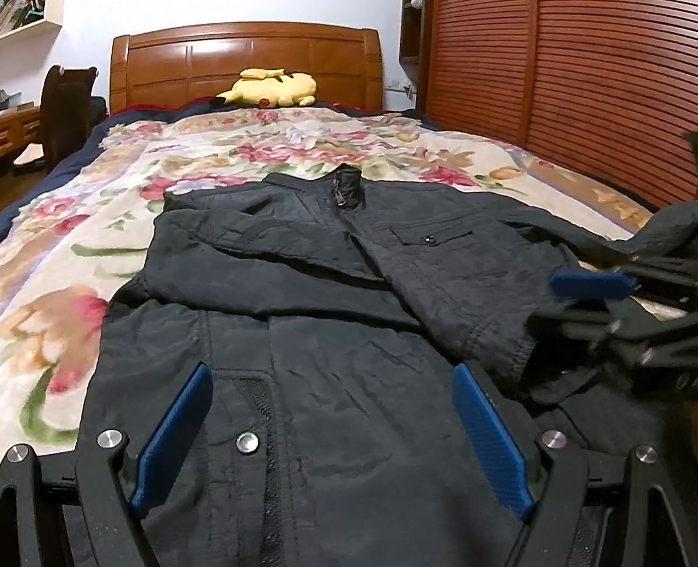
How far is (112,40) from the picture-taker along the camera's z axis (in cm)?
120.3

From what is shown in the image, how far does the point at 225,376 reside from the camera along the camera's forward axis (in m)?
0.230

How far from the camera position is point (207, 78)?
1.442 metres

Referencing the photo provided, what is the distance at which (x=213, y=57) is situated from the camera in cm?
141.3

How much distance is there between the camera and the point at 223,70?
145.5 cm

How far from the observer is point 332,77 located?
1.664m

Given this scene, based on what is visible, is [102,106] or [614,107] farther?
[102,106]

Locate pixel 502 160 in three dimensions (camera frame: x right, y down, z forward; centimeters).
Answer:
(39.1, -30.6, 81.9)

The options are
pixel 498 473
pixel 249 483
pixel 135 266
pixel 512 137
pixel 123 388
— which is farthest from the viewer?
pixel 512 137

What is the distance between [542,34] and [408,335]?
4.053 feet

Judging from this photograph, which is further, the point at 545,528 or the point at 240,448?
the point at 240,448

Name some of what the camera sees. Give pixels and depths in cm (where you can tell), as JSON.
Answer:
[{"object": "black jacket", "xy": [317, 302], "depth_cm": 30.2}, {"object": "slatted wardrobe", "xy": [602, 29]}, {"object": "wooden headboard", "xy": [248, 58], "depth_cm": 147.8}, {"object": "dark chair", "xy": [67, 116], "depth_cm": 86.7}, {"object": "floral bedspread", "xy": [21, 291], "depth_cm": 28.7}, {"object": "yellow plush toy", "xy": [271, 90], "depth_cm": 144.4}]

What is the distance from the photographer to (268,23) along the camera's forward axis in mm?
1448

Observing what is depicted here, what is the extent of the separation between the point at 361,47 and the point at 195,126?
1.052 m

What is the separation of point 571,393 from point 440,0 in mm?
1855

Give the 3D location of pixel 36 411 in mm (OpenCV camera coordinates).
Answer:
(-224, 95, 175)

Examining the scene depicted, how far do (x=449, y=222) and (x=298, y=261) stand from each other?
10.15 inches

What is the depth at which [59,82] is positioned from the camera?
71.8cm
